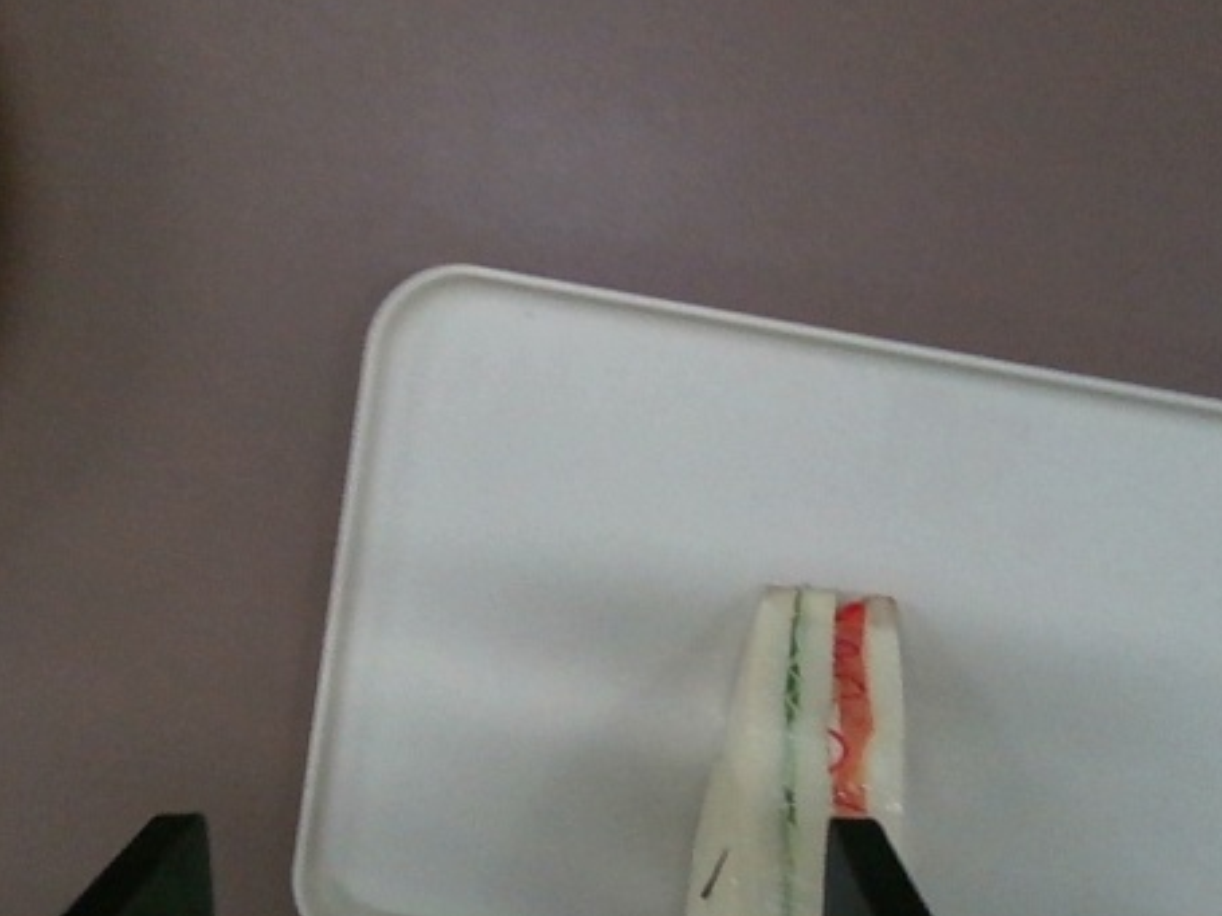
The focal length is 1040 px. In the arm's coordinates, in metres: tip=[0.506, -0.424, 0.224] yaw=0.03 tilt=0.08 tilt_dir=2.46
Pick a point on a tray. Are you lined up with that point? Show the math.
Tray: pixel (1166, 592)
Going straight down, the gripper lands at: (605, 575)
Error right in the image ~ 0.199 m
Error up in the image ~ -0.006 m
Image right, in the arm's axes = (cos(yaw), sin(yaw)) = (cos(0.03), sin(0.03)) = (1.000, 0.030)
Image up, in the arm's axes = (-sin(yaw), cos(yaw)) = (-0.030, 1.000)
Move = error right * image right + error up * image up = 0.199 * (1.000, 0.030) + (-0.006) * (-0.030, 1.000) = (0.199, 0.000) m
New position = tip + move = (0.506, -0.424) + (0.199, 0.000) = (0.705, -0.424) m
Length of the move = sqrt(0.199**2 + 0.000**2) = 0.199 m
Lined up (within 0.02 m)? 0.199 >= 0.02, so no
